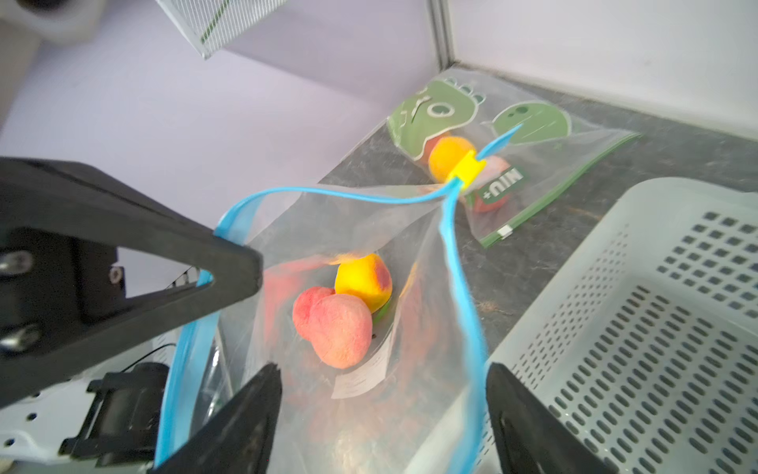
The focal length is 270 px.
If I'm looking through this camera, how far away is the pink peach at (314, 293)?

about 334 mm

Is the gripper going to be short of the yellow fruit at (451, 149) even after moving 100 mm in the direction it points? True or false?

true

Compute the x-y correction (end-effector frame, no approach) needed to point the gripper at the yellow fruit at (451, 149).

102 mm to the right; 12 mm up

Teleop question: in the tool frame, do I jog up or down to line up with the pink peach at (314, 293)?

down

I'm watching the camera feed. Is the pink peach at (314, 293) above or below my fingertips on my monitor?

above

